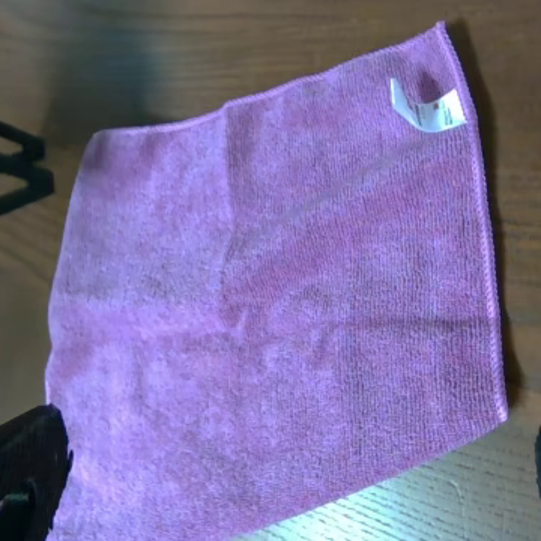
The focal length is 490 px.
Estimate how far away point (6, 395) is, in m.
0.378
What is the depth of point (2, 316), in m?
0.391
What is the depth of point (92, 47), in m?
0.367
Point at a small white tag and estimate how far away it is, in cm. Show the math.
Pixel: (430, 110)
Opposite edges: (390, 101), (463, 114)
Apparent span = √((463 - 390)² + (114 - 101)²) = 74 px
Actual span ≈ 3.5 cm
Distance = focal length × actual span / apparent span = 490 × 3.5 / 74 = 23.2 cm
